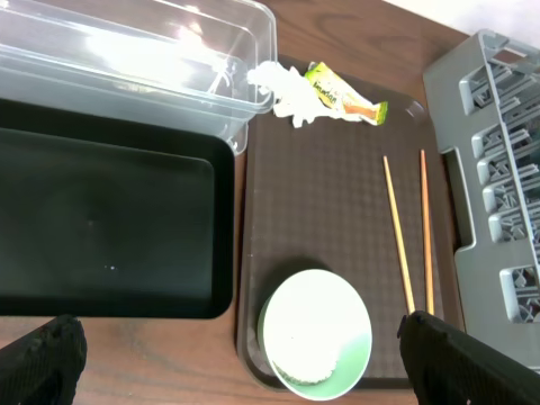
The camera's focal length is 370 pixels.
The sideways correction needed to align the end effector with the bowl near column 313, row 326 is 7.8 cm right.
In this image, the black tray near column 63, row 218 sits on the gripper's left.
Along the gripper's pointing direction, the bowl near column 313, row 326 lies ahead of the fingertips by 21.9 cm.
Only counting the approach direction, the black tray near column 63, row 218 is forward of the fingertip plane by 23.5 cm.
